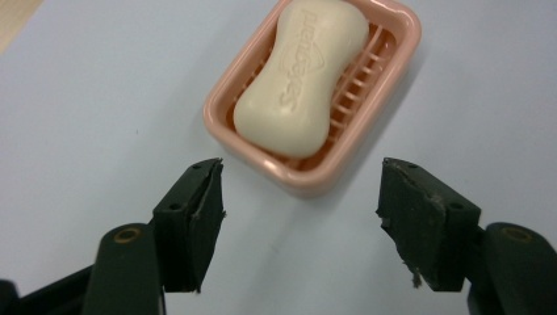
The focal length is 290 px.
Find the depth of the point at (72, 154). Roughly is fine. 0.21m
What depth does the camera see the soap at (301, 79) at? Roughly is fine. 0.15m
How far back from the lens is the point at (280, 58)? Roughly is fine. 0.15m
